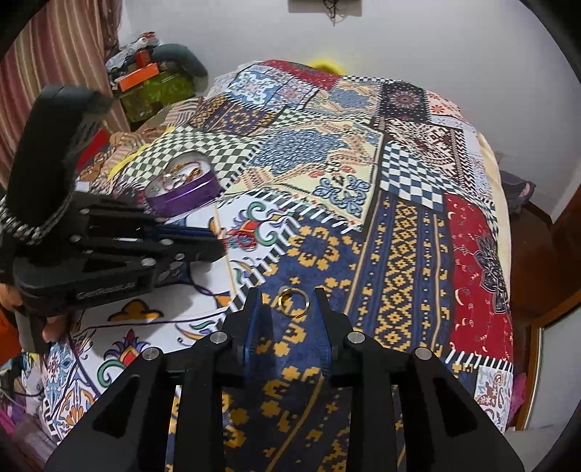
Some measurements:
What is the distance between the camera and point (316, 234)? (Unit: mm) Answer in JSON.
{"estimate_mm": 181}

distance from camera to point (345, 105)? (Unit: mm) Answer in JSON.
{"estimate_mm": 498}

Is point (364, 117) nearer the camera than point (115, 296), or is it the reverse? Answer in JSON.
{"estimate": "point (115, 296)"}

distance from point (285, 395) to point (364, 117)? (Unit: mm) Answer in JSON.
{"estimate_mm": 423}

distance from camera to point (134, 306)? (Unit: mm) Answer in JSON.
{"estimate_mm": 129}

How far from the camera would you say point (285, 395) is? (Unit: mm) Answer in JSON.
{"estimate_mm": 95}

